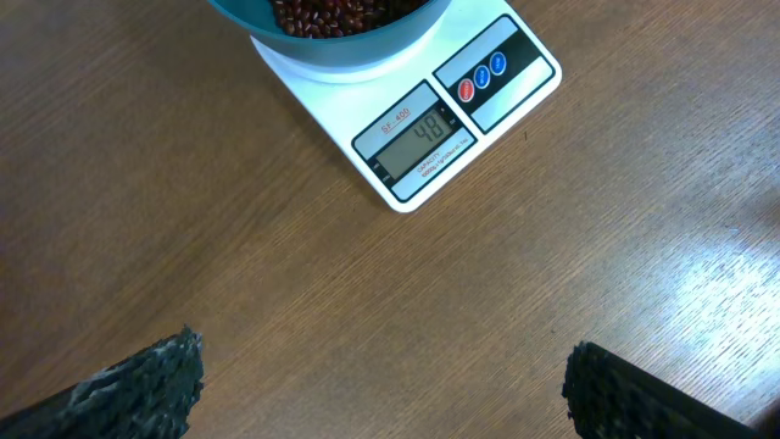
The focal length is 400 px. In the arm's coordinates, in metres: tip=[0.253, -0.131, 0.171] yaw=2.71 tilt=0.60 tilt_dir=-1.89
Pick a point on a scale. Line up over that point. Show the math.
Scale: at (416, 110)
Where the gripper would land: (408, 305)
Gap right in the picture ≈ 0.006 m
Gap up in the picture ≈ 0.131 m
Picture right, in the arm's axes = (cos(yaw), sin(yaw)) = (cos(2.71), sin(2.71)) = (-0.908, 0.418)
Picture up, in the arm's axes = (-sin(yaw), cos(yaw)) = (-0.418, -0.908)
Move = gap right × picture right + gap up × picture up = 0.006 × (-0.908, 0.418) + 0.131 × (-0.418, -0.908) = (-0.060, -0.116) m
Target = tip + move = (0.253, -0.131) + (-0.060, -0.116) = (0.193, -0.247) m
Length of the move = √((-0.060)² + (-0.116)²) = 0.131 m
Lined up before the move (within 0.02 m)? 0.131 ≥ 0.02, so no
